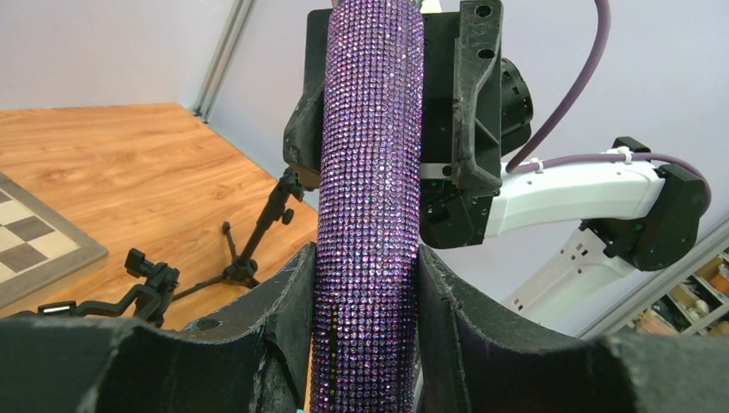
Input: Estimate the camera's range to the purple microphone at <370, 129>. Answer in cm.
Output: 13.1 centimeters
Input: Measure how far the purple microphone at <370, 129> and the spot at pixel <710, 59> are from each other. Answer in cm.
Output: 73.4 centimeters
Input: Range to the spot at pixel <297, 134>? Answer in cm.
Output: 13.3 centimeters
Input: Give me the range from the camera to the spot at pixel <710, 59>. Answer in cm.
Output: 58.4 centimeters
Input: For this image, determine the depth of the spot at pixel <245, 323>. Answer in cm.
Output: 7.4 centimeters
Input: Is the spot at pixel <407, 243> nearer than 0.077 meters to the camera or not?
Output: nope
